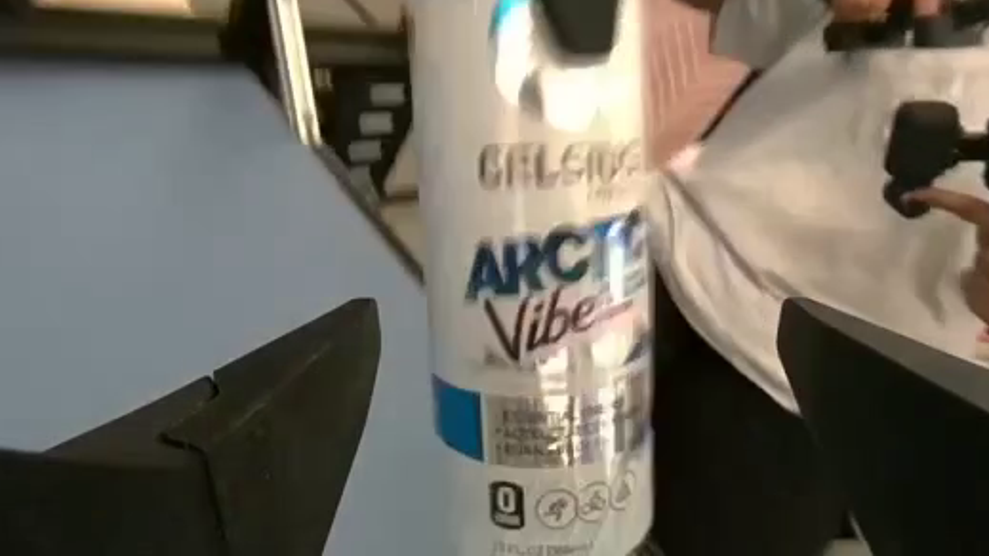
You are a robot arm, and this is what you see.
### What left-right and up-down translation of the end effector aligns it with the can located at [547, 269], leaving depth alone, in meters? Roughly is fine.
left by 0.01 metres, up by 0.01 metres

